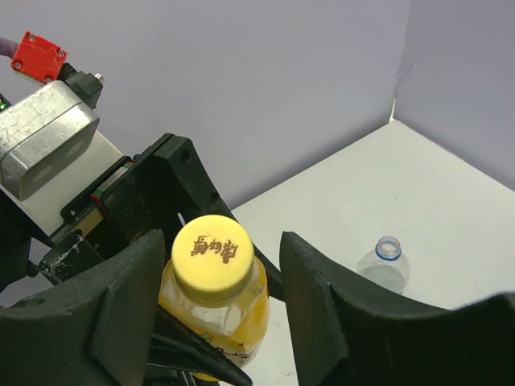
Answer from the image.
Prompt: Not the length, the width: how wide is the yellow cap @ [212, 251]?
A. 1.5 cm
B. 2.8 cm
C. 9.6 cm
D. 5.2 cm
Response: B

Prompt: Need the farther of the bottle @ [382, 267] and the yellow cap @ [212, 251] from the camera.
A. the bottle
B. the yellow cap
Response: A

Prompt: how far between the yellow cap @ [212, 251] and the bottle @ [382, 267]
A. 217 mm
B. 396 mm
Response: B

